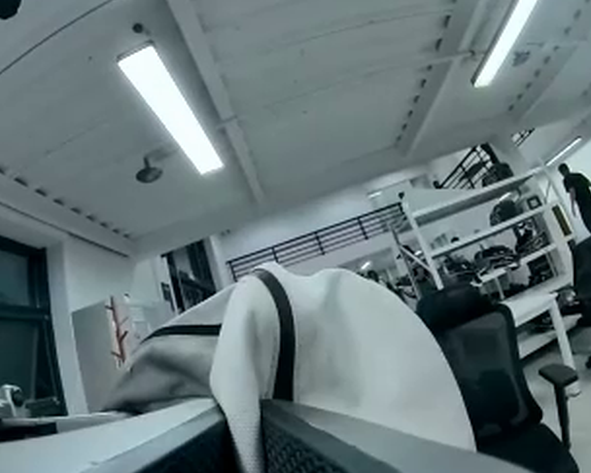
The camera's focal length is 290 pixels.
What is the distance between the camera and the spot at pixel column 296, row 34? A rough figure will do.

About 183 cm

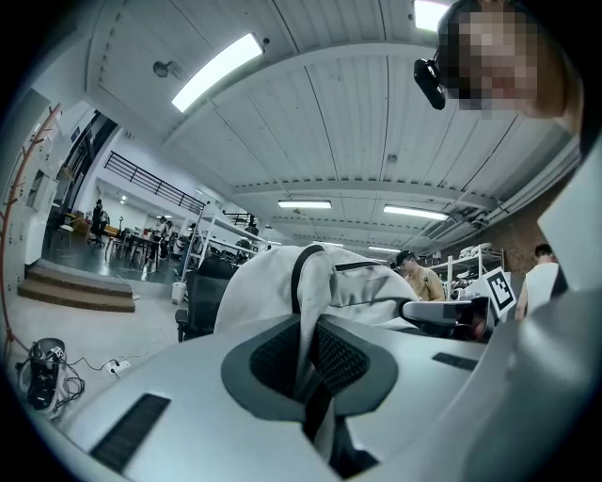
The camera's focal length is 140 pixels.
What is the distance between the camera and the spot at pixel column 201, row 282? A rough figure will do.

About 118 cm

